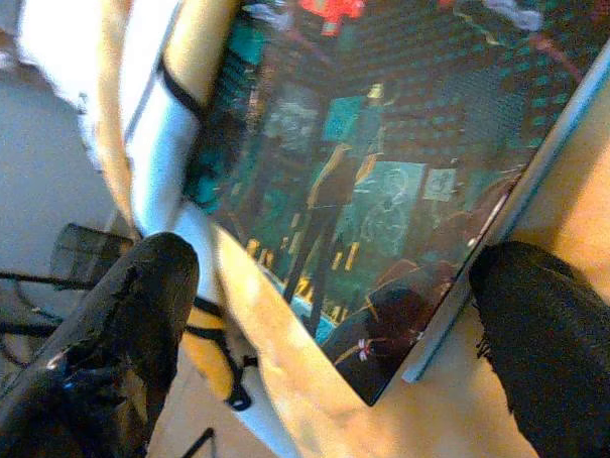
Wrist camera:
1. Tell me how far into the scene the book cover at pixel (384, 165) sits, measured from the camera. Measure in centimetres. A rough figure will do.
11
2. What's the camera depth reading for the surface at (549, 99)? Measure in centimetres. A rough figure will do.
8
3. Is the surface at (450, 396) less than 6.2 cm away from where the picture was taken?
no
